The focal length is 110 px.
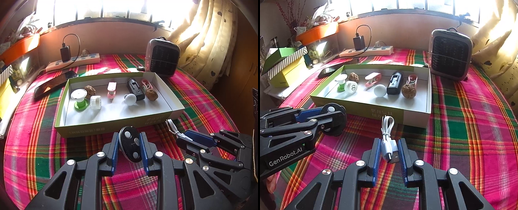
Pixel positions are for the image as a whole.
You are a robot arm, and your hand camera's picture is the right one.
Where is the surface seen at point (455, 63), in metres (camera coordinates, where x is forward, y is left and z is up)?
(0.233, -0.165, 0.108)

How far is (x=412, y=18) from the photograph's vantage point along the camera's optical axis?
417 mm

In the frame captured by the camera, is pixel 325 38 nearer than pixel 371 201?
No

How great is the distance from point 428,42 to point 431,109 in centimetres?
43.8

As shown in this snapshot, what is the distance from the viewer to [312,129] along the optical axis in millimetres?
86

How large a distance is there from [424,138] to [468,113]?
11.3 cm

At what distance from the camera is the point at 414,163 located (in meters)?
0.072

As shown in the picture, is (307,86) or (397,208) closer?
(397,208)

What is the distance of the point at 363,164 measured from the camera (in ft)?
0.231

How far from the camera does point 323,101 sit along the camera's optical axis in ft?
0.638

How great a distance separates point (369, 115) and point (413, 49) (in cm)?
46.2

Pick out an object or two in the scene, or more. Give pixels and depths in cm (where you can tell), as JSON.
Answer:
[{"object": "red-and-green plaid tabletop", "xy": [471, 122], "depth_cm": 16.6}, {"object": "bundled white USB cable", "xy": [388, 135]}]

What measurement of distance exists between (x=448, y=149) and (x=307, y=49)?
795 millimetres

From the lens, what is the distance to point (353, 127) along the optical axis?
179 mm

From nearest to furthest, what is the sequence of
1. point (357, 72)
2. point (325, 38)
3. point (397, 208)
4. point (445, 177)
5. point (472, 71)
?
1. point (445, 177)
2. point (397, 208)
3. point (357, 72)
4. point (472, 71)
5. point (325, 38)

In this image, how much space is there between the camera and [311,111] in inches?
4.92

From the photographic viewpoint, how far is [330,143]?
0.158 m

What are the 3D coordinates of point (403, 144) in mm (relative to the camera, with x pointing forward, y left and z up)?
(101, -14, -37)
